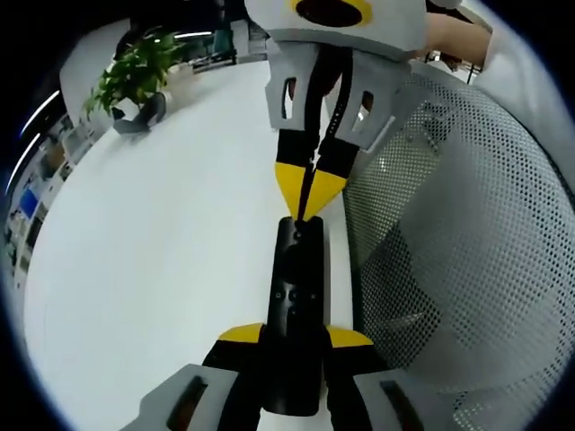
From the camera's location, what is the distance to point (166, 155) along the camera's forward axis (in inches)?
9.82

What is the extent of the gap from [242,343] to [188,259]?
0.365 feet

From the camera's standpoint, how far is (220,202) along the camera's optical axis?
188mm

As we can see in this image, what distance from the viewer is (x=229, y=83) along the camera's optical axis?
19.77 inches

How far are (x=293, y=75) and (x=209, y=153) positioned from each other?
203mm

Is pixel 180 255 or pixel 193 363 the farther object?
pixel 180 255

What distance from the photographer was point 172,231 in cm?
16.9

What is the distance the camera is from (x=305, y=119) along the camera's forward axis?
9.8 cm

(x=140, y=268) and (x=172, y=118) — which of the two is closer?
(x=140, y=268)

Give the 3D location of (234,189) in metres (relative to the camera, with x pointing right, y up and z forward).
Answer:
(-0.069, 0.047, 0.198)

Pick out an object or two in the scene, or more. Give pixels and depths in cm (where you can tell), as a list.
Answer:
- white table (162, 251): 15.6 cm
- long black remote control (296, 269): 12.9 cm
- potted plant (135, 76)

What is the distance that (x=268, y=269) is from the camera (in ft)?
0.490

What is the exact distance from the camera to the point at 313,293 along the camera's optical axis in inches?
4.77

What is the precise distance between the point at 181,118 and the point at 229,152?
0.279 meters

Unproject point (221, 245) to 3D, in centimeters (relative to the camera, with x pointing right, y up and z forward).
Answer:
(-6.8, -1.3, 16.1)

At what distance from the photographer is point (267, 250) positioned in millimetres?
159

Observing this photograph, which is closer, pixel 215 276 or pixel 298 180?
pixel 298 180

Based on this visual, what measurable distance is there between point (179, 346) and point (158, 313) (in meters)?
0.036
